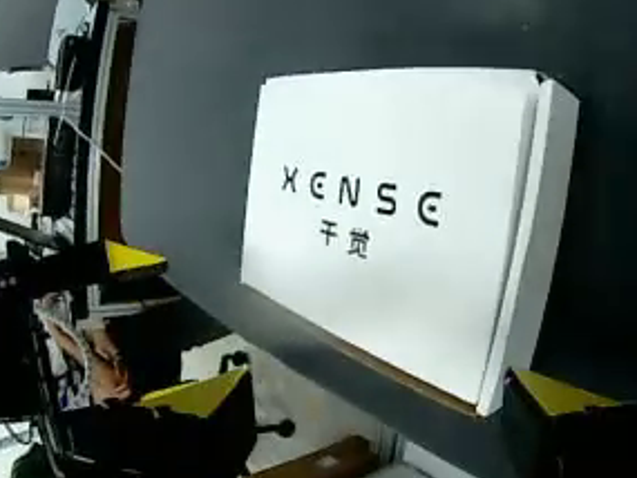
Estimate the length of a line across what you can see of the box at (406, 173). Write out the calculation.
Actual size ≈ 13.5 cm
Opposite edges: (378, 363), (423, 68)
Size in pixels = sqrt((423 - 378)^2 + (363 - 68)^2) = 298 px
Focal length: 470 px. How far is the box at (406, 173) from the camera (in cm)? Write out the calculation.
Distance from the camera = focal length * actual size / size in pixels = 470 * 13.5 / 298 = 21.3 cm
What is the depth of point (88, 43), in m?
1.119
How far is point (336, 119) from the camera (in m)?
0.234
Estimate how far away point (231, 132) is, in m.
0.404
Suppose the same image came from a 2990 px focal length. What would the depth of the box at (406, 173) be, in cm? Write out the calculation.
Distance from the camera = focal length * actual size / size in pixels = 2990 * 13.5 / 298 = 135.5 cm
